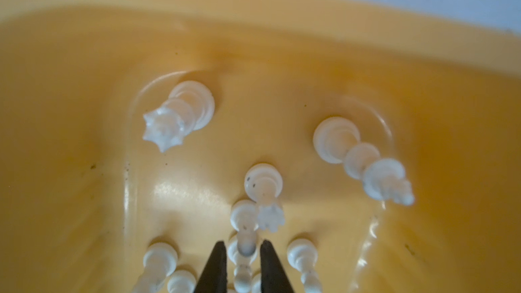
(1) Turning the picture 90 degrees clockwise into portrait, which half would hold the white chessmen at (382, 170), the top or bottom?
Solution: bottom
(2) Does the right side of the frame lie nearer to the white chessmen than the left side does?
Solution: yes
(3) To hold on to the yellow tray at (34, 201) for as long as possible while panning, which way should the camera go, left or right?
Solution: left
